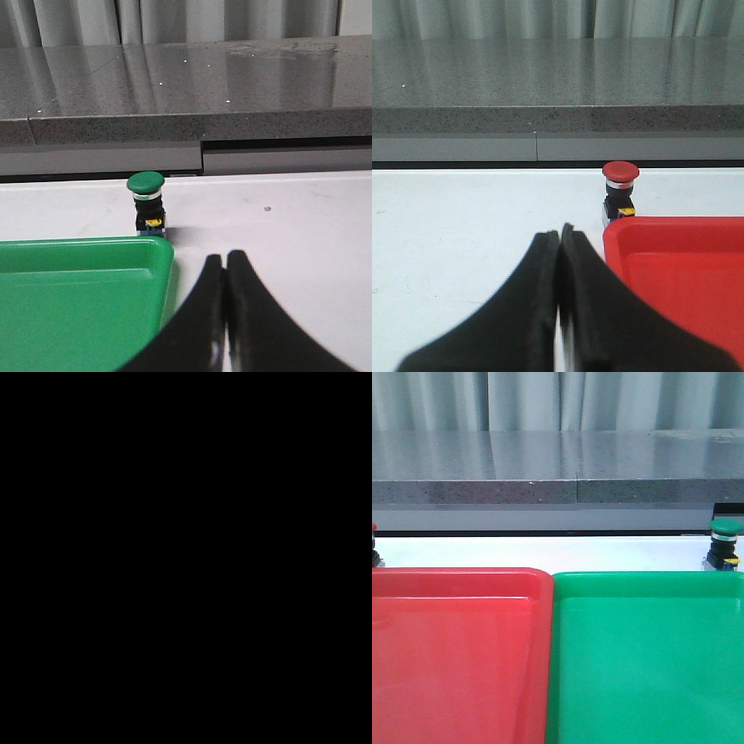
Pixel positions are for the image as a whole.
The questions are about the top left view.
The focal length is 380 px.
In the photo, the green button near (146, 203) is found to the left of the gripper.
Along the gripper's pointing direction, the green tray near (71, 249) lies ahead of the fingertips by 24 cm.
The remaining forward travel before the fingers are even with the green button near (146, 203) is 26 cm.
